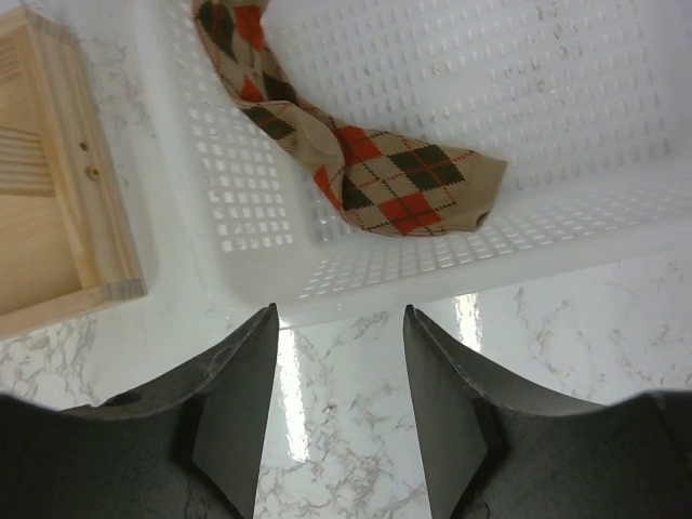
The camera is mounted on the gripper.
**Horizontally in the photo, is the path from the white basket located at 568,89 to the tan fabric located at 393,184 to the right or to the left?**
Left.

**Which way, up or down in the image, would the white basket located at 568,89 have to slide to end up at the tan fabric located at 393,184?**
Down.

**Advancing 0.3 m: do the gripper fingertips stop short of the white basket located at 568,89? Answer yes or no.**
No.

